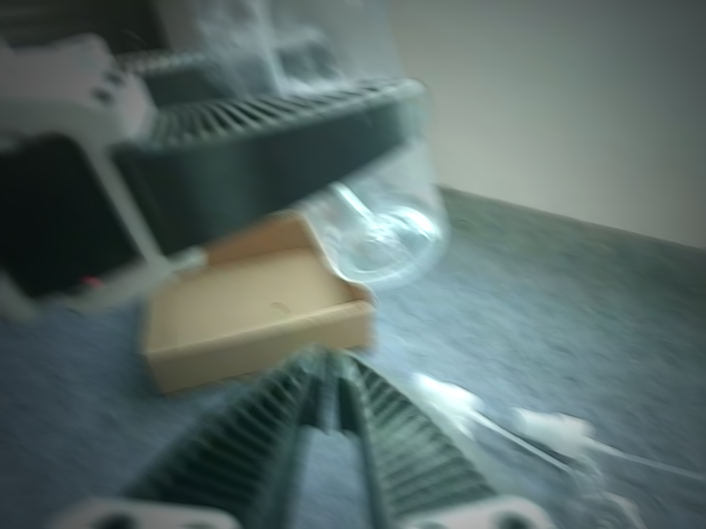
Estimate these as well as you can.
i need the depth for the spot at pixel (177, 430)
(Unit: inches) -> 12.6
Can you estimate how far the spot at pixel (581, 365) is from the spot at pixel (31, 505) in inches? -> 13.9
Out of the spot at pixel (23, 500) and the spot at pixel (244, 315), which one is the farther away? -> spot at pixel (244, 315)
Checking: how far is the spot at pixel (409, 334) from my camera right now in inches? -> 14.9
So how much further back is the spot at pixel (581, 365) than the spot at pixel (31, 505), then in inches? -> 2.5
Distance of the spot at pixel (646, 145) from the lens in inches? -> 16.9
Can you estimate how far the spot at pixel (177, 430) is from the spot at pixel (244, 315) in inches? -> 4.3
